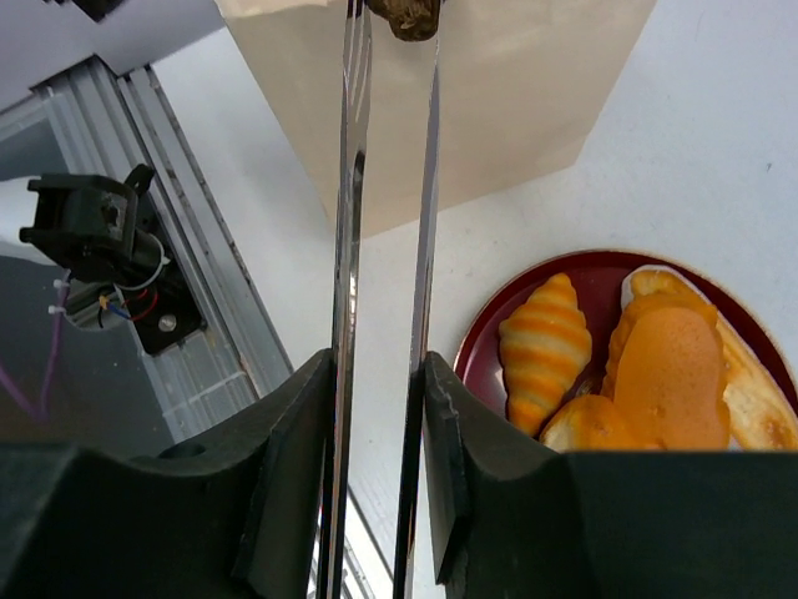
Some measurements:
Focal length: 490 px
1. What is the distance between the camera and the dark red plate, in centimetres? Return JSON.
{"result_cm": 48.2}
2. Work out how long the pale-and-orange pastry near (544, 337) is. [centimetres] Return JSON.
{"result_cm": 11.3}
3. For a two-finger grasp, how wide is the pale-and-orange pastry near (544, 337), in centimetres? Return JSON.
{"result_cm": 7.8}
